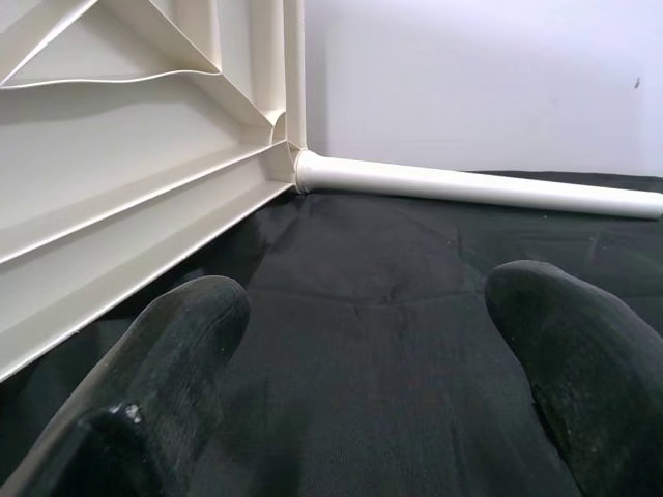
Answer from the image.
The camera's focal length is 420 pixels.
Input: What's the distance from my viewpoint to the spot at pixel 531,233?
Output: around 40.1 cm
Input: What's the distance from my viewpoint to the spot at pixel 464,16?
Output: around 51.8 cm
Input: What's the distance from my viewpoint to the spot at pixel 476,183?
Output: around 48.3 cm
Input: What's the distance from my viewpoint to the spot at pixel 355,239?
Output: around 37.0 cm
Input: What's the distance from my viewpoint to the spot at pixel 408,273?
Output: around 31.1 cm
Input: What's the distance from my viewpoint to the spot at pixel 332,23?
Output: around 53.4 cm
